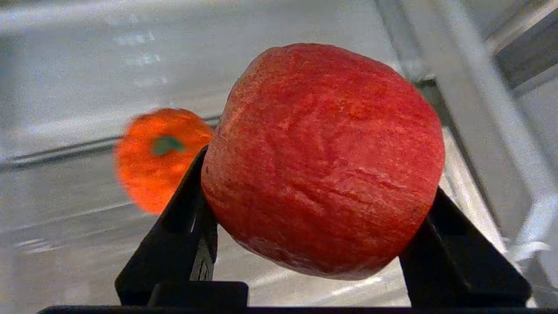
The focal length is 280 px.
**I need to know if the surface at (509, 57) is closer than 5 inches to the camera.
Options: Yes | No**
No

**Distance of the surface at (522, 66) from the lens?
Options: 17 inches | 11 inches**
11 inches

